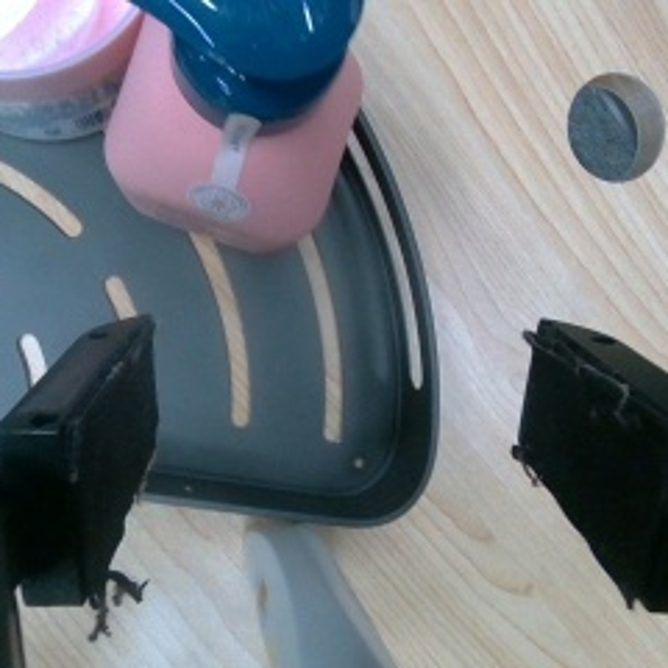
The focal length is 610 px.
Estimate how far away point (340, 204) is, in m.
0.257
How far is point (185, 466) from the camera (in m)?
0.252
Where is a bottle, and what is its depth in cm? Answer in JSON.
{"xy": [243, 90], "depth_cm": 11.8}
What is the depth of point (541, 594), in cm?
28.1
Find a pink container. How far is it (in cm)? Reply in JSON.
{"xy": [29, 57], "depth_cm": 17.1}
